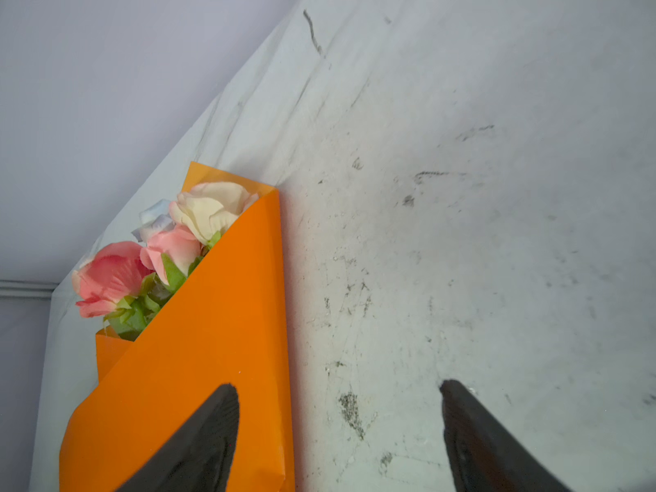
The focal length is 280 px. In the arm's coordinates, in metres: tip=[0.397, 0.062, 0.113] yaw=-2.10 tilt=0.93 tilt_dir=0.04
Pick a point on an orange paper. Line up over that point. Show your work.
Orange paper: pixel (213, 340)
Spot straight below the gripper: (424, 363)
Error right in the image ~ -0.163 m
Error up in the image ~ 0.009 m
Image right, in the arm's axes = (cos(yaw), sin(yaw)) = (cos(-2.10), sin(-2.10)) = (-0.505, -0.863)
Image up, in the arm's axes = (-sin(yaw), cos(yaw)) = (0.863, -0.505)
Move = error right * image right + error up * image up = -0.163 * (-0.505, -0.863) + 0.009 * (0.863, -0.505) = (0.090, 0.136) m
New position = tip + move = (0.397, 0.062) + (0.090, 0.136) = (0.487, 0.198) m
Distance to move = sqrt(0.090**2 + 0.136**2) = 0.163 m
Lined up already (within 0.02 m)? 0.163 >= 0.02, so no
